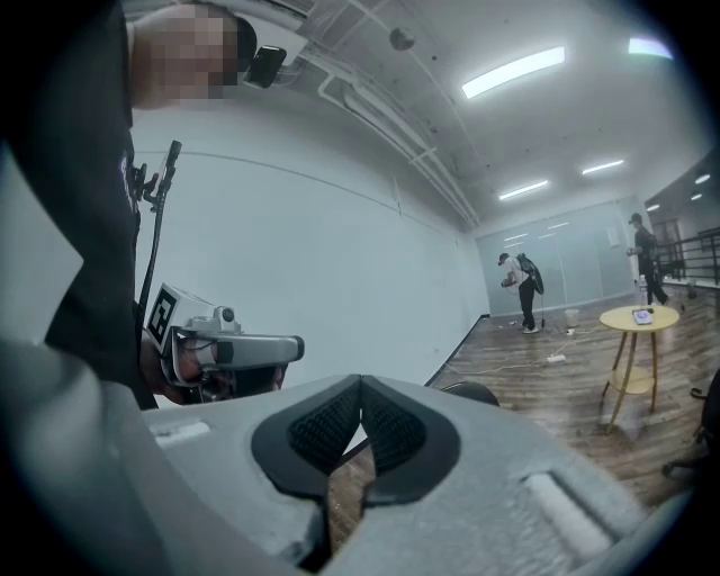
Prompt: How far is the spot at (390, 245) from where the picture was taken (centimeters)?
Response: 165.4 centimeters.

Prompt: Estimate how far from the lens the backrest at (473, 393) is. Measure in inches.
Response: 18.6 inches.

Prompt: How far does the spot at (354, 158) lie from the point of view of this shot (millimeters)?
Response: 1498 millimeters.

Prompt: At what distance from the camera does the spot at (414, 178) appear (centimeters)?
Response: 247.1 centimeters.

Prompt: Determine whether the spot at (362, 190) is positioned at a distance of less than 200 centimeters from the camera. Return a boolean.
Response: True

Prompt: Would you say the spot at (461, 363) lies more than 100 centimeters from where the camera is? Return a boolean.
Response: True

